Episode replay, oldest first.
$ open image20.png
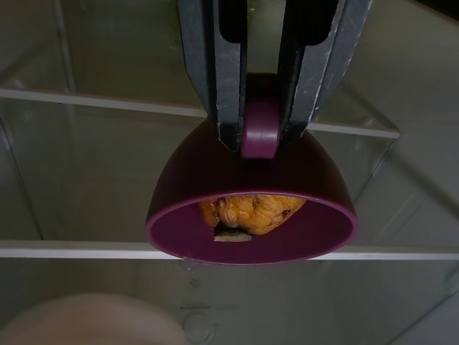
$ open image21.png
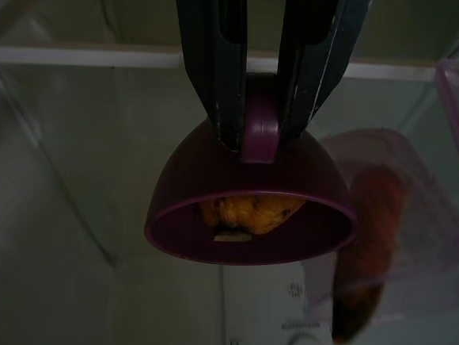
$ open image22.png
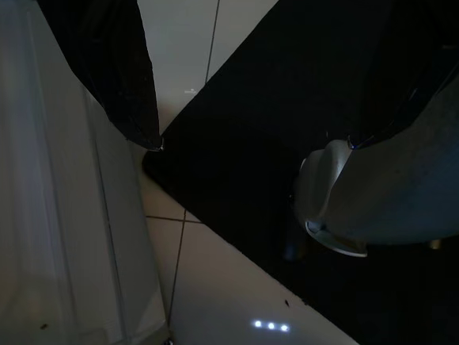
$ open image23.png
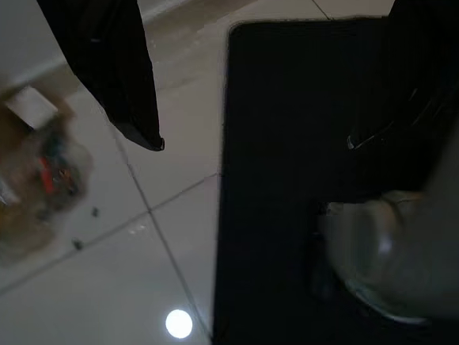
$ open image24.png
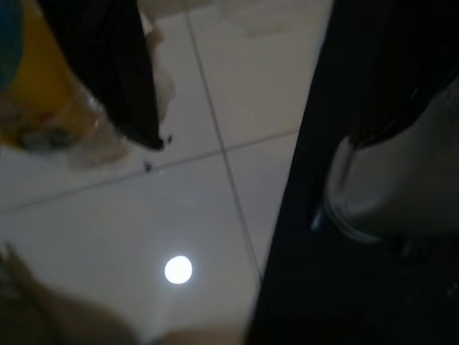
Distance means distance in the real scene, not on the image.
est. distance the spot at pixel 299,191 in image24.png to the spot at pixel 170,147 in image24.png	0.289 m
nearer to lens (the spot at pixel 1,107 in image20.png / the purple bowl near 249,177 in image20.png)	The purple bowl near 249,177 in image20.png
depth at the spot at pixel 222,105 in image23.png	0.731 m
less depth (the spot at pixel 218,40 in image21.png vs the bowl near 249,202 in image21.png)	The spot at pixel 218,40 in image21.png
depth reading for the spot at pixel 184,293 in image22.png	0.601 m
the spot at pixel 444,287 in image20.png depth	0.301 m
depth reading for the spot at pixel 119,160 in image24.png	0.675 m
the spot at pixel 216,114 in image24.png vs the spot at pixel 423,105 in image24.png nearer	The spot at pixel 423,105 in image24.png
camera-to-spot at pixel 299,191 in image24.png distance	0.642 m
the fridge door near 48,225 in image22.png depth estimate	0.300 m
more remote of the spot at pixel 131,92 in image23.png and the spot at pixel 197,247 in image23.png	The spot at pixel 197,247 in image23.png
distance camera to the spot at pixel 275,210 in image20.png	0.155 m
